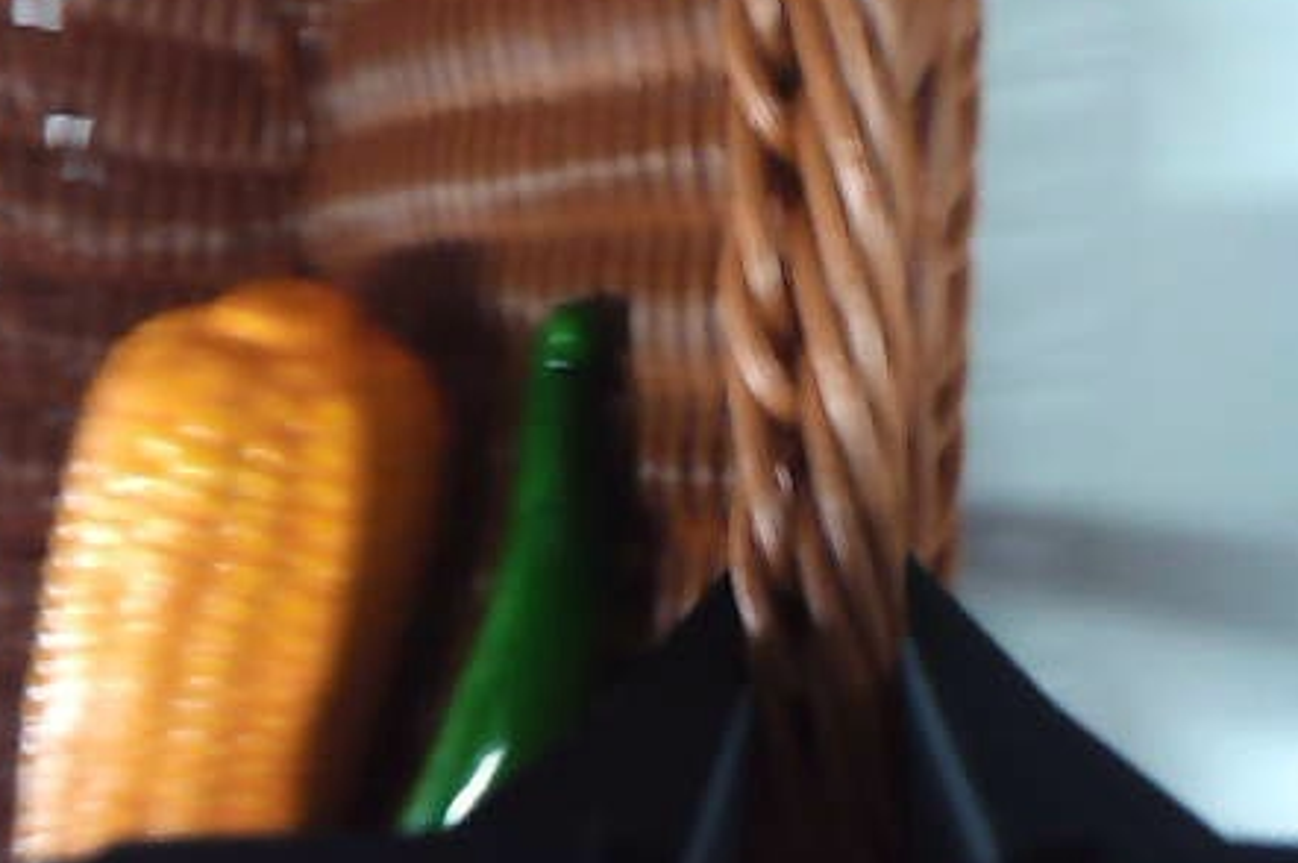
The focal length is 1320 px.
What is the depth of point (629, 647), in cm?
19.6
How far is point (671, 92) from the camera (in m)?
0.21
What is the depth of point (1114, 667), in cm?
19.6
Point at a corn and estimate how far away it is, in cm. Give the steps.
Location: (218, 567)
Edge pixels: (48, 553), (407, 617)
Size in the image = sqrt((407 - 48)^2 + (617 - 553)^2) = 365 px
Physical size ≈ 5.4 cm
Distance from the camera = focal length * physical size / size in the image = 1320 * 5.4 / 365 = 19.5 cm
